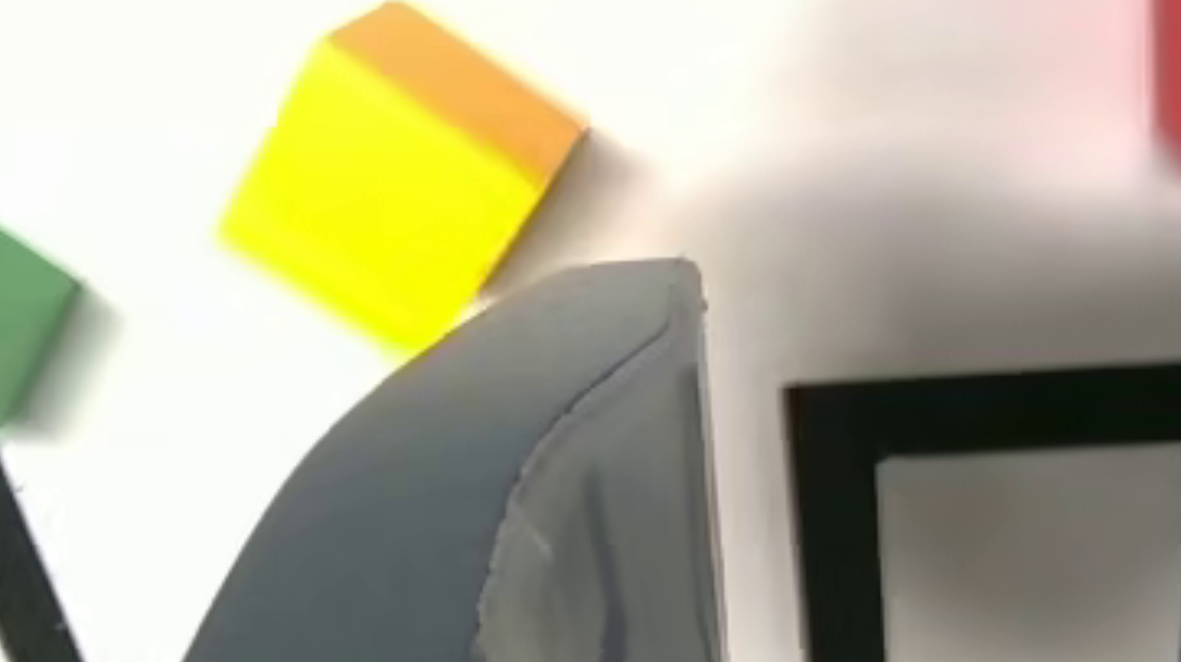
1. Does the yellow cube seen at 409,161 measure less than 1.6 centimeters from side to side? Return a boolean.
False
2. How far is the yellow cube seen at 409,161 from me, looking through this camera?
19.4 centimeters
